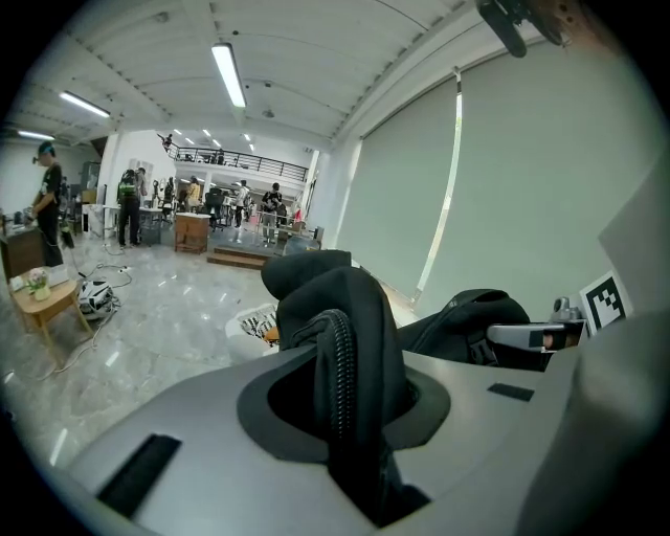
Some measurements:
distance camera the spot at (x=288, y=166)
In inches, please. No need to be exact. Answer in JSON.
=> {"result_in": 204}
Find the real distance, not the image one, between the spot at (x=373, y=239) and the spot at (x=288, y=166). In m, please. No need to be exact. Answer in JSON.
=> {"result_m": 5.49}
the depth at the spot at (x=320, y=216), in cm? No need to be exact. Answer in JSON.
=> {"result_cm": 284}
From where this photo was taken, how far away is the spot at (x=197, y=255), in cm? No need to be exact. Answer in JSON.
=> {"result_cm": 246}
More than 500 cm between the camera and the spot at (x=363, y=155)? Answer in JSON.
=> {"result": false}
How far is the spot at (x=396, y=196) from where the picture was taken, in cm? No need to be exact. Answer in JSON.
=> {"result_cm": 124}
